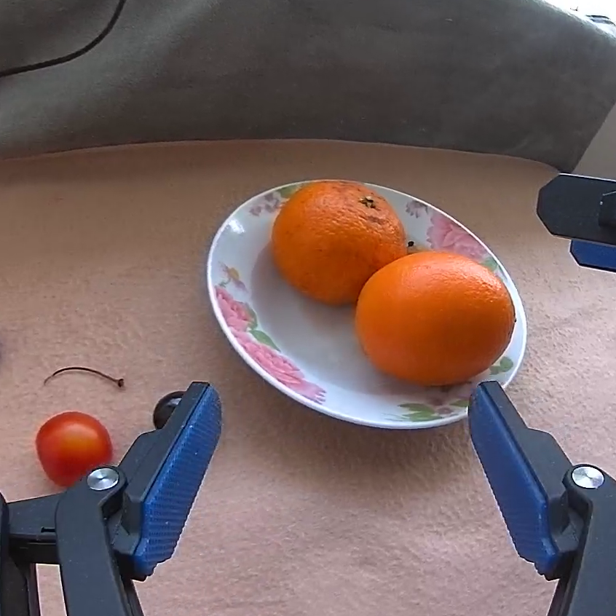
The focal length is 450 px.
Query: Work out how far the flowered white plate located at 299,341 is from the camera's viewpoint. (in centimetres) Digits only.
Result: 22.5
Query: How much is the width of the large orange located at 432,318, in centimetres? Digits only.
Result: 7.2
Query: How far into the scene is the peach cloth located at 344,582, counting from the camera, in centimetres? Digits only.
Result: 14.8
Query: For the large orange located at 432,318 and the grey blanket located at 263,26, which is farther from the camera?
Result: grey blanket
